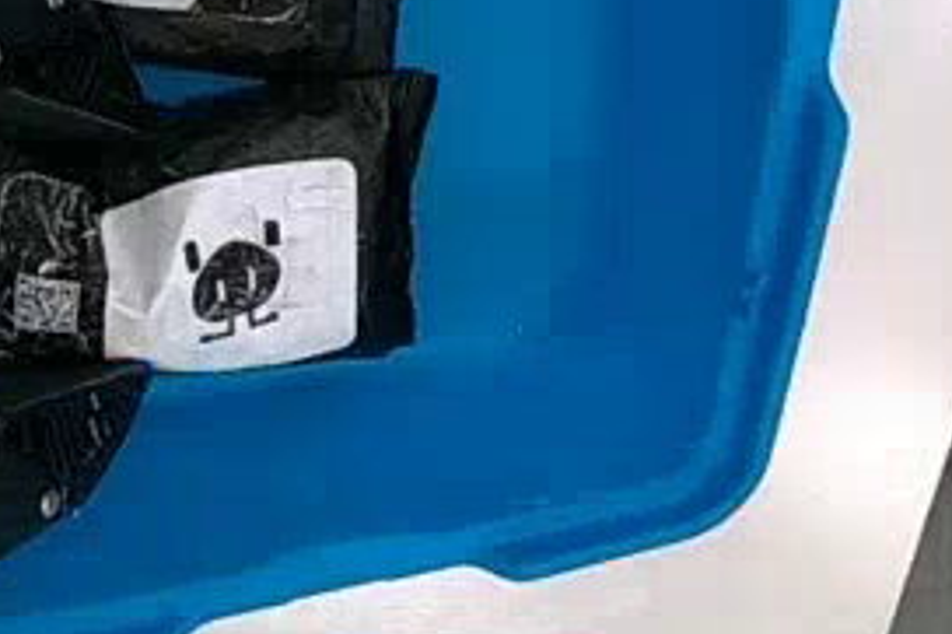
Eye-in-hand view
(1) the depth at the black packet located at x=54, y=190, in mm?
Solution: approx. 155 millimeters
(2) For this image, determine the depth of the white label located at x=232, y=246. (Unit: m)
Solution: approx. 0.167 meters
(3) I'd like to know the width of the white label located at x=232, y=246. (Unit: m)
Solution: approx. 0.056 meters
